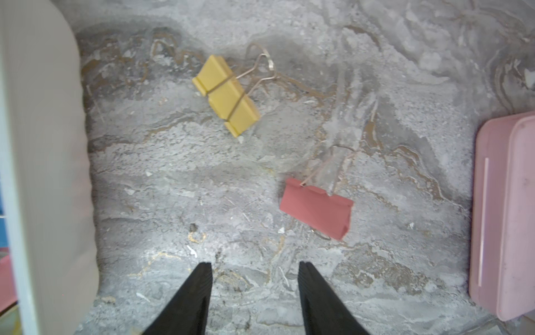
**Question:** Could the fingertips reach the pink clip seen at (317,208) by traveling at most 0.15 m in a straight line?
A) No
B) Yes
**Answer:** B

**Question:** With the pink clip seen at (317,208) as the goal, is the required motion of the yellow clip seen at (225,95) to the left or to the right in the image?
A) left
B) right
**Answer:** B

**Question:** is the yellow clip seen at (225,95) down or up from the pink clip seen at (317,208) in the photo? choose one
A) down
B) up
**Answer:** B

